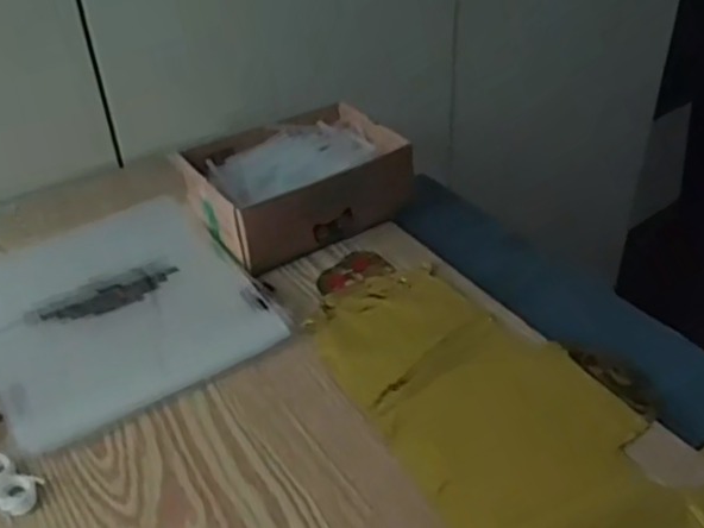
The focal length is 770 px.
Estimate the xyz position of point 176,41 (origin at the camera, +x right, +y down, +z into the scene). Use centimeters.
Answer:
(-23.6, -30.0, 103.7)

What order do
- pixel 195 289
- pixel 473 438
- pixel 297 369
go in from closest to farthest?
pixel 473 438 < pixel 297 369 < pixel 195 289

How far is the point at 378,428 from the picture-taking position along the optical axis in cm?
53.6

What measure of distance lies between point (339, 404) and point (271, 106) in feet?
2.051

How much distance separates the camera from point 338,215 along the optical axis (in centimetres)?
69.2

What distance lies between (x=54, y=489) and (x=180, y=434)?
8.6 centimetres

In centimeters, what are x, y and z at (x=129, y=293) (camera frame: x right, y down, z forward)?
(-18.7, 2.4, 64.6)

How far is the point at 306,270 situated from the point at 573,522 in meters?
0.315

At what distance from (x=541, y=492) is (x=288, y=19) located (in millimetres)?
752

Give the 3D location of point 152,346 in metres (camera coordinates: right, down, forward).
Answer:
(-0.155, 0.065, 0.601)

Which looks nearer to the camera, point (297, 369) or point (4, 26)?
point (297, 369)

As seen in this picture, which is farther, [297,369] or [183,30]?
[183,30]

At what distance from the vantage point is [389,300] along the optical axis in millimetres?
636

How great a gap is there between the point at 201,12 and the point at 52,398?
63.3cm

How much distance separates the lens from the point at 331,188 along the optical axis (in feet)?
2.247

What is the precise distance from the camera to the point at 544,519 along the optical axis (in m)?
0.473

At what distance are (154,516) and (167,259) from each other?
0.254 meters

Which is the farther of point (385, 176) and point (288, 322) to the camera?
point (385, 176)

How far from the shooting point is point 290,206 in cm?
67.6

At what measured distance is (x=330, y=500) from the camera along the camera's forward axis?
19.29 inches

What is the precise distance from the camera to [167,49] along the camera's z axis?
1.038 meters

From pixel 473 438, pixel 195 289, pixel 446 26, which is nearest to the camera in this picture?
pixel 473 438

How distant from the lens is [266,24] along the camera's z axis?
3.391 feet
